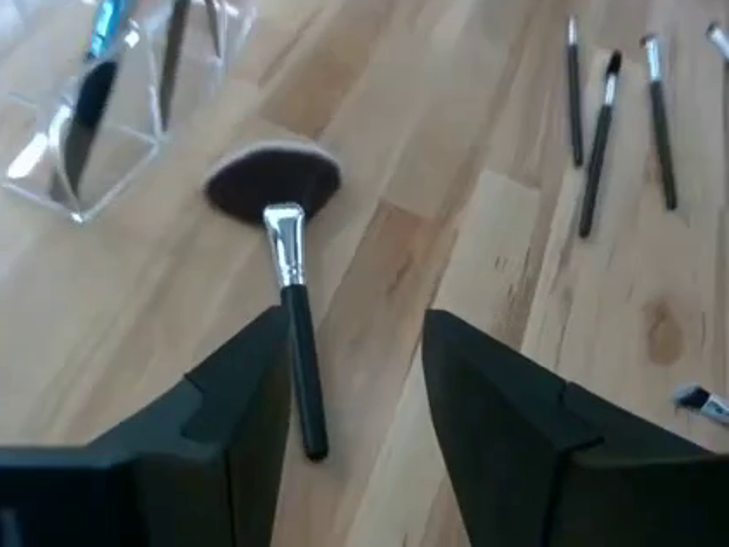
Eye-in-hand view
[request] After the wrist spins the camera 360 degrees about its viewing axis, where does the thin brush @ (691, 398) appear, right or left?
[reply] Right.
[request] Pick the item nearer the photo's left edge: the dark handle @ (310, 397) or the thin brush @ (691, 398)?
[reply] The dark handle.
